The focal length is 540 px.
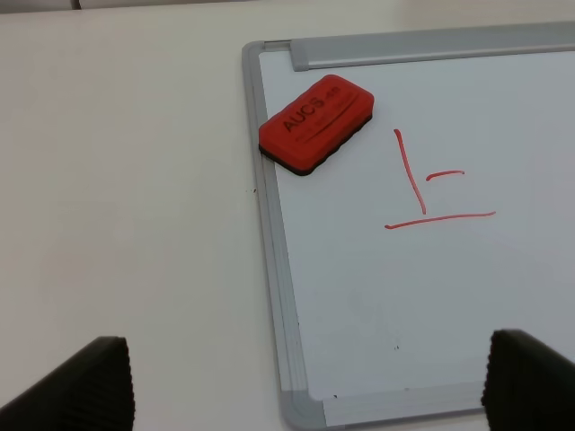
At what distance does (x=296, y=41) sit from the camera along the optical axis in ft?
1.60

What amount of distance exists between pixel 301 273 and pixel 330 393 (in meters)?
0.08

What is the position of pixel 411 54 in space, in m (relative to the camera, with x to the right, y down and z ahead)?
(0.109, -0.138, 0.478)

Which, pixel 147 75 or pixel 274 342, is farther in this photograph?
pixel 147 75

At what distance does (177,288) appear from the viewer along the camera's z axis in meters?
0.35

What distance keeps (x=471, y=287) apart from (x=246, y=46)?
28.3 cm

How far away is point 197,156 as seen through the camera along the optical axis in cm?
42.1

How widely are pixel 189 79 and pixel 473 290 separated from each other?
0.29 meters

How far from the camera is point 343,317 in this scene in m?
0.34

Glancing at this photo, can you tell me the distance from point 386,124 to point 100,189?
0.23 metres

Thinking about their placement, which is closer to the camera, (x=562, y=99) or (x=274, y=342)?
(x=274, y=342)

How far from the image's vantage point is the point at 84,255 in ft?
1.21

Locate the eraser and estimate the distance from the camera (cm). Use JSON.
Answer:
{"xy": [316, 123], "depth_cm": 42.4}

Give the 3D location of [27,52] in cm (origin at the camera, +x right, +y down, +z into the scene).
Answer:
(-22.9, -14.1, 48.7)

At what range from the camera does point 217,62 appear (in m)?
0.48

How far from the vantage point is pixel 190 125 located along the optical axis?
1.442 feet

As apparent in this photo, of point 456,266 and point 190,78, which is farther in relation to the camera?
point 190,78

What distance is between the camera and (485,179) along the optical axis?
40.6 centimetres
